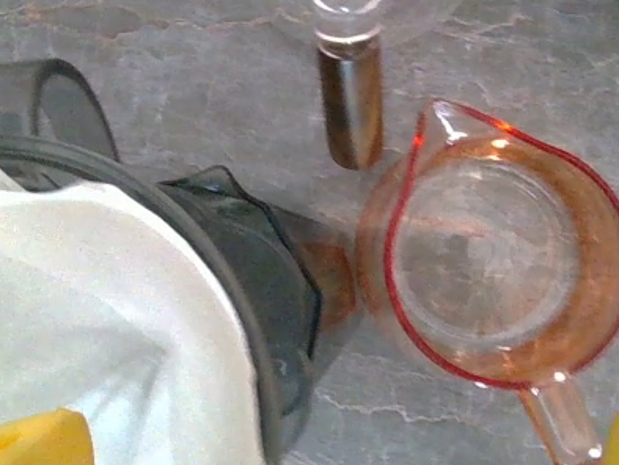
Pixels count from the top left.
### If you walked around to the far side and faced the camera, would the dripper seen at (263, 294) be on your left or right relative to the orange measuring cup seen at (505, 253)?
Right.

### If this photo were rotated 180 degrees, would the dripper seen at (263, 294) end up to the left or right of the orange measuring cup seen at (505, 253)?
Right.

